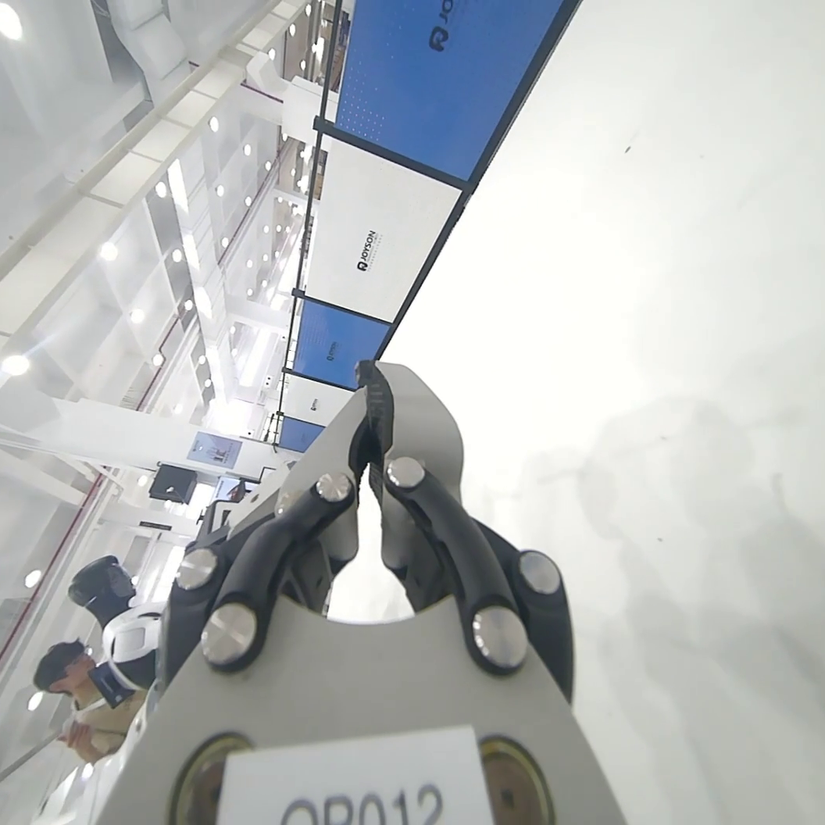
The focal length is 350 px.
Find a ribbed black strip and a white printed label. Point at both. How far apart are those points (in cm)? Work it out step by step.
Ribbed black strip: pixel (376, 391), depth ≈ 11.1 cm
White printed label: pixel (352, 773), depth ≈ 4.7 cm
Offset in the image plane ≈ 5.0 cm
Depth offset = 11.1 - 4.7 = 6.4 cm
Total distance = √(offset in the image plane² + depth offset²) = √(5.0² + 6.4²) = 8.1 cm
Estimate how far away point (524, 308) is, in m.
0.242
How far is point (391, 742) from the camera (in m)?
0.049
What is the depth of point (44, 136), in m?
3.493
